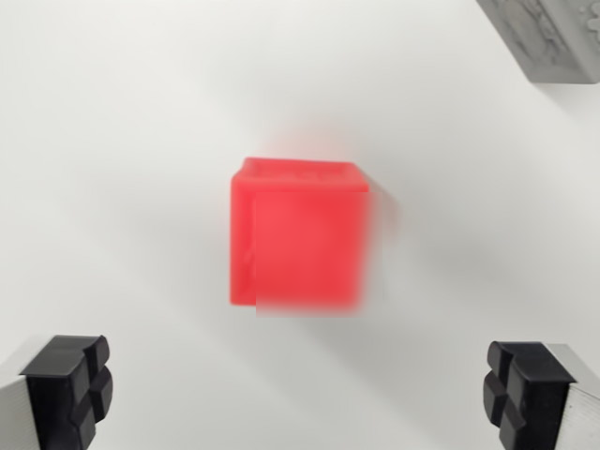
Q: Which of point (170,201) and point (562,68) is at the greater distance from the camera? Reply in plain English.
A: I'd go with point (170,201).
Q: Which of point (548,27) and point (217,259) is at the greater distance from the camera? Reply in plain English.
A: I'd go with point (217,259).
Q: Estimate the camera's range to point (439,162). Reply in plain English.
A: About 23.2 centimeters from the camera.
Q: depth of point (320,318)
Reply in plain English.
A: Looks like 25.6 centimeters.
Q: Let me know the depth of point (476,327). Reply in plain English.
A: It's 25.7 centimeters away.
